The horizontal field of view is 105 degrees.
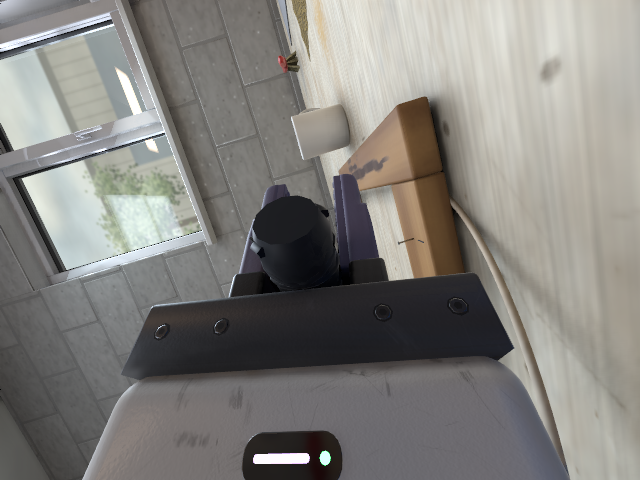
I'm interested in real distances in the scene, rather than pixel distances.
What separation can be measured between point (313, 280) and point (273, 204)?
0.079 feet

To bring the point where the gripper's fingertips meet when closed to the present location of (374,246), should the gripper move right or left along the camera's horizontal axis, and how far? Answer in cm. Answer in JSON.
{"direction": "right", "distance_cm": 2.0}

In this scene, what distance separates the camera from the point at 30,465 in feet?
4.64

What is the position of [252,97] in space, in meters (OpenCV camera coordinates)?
(-0.325, -0.685, 1.182)

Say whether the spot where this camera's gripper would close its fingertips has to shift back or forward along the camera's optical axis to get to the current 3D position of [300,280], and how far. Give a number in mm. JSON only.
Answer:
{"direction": "back", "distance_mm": 63}

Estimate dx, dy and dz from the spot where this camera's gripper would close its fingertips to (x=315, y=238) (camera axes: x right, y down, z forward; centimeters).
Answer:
(0.1, 1.6, -6.9)

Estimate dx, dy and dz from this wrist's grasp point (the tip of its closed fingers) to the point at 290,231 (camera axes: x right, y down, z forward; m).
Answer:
(-0.005, 0.015, -0.069)

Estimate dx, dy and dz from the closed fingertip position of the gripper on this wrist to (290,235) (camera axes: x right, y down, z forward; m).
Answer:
(-0.005, 0.016, -0.070)

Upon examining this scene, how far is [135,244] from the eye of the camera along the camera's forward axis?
9.857ft

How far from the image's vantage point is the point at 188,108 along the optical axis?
117.8 centimetres

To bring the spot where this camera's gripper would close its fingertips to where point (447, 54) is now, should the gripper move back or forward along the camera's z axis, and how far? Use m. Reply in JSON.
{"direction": "forward", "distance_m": 0.021}

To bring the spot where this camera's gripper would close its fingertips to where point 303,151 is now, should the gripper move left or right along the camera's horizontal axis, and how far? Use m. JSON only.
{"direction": "left", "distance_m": 0.028}

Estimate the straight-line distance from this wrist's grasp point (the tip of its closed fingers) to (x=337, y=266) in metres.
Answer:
0.06

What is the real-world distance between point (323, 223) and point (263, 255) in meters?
0.02

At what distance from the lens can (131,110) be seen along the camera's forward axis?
2.76 m

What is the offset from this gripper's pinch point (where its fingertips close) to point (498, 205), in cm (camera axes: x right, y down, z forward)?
(10.8, -0.4, 1.6)

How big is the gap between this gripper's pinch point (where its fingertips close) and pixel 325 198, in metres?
1.16

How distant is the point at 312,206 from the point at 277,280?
2.3cm

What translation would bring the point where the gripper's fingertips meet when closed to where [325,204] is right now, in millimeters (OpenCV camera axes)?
(31, -169, 1152)

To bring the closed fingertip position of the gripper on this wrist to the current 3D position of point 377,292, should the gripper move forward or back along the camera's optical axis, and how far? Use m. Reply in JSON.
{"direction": "back", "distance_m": 0.065}
